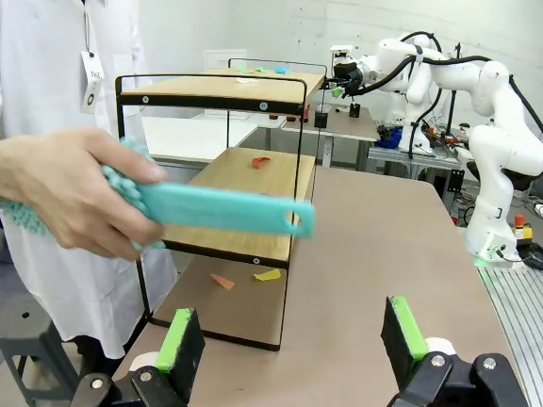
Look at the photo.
How far does the camera sit from point (x=441, y=24)? (in metres)
2.877 meters
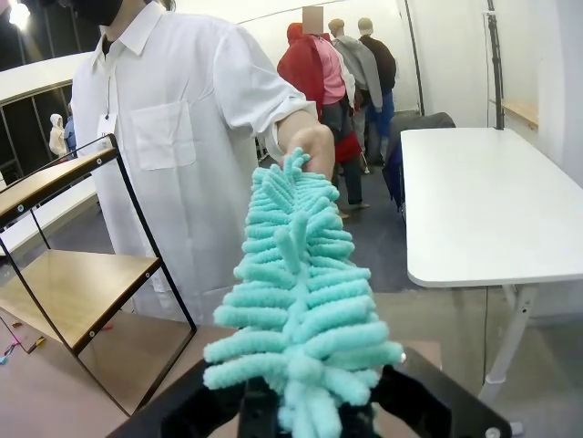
How far does the camera sit from point (x=438, y=105)? (in metres)
3.111 meters
